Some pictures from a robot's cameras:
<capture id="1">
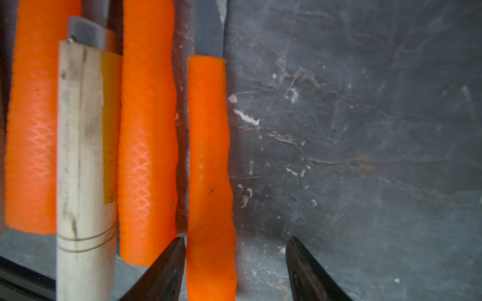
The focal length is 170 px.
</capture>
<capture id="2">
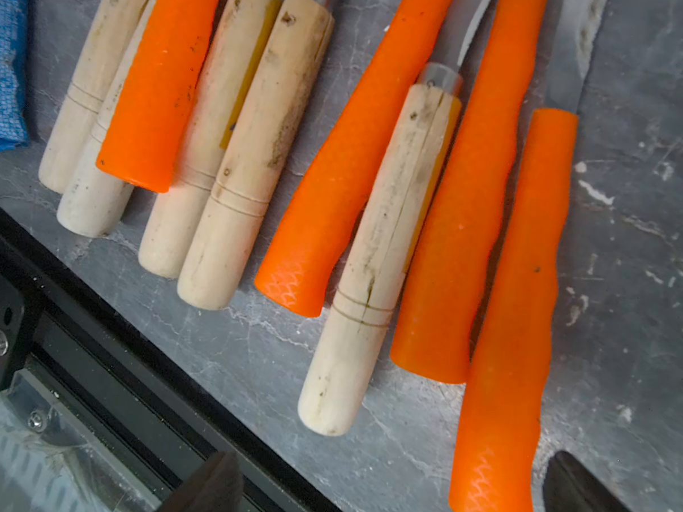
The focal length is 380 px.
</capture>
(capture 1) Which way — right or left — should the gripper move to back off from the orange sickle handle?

right

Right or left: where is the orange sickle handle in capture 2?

right

